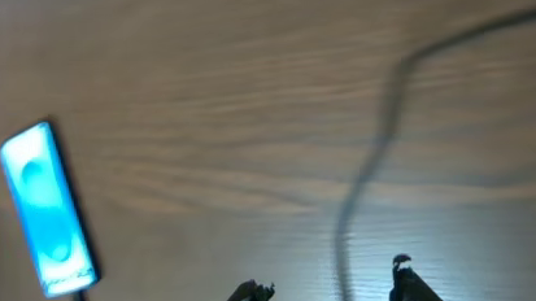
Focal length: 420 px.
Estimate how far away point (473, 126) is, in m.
0.260
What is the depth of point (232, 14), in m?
0.311
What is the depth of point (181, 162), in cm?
34.1
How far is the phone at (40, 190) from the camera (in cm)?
40.0
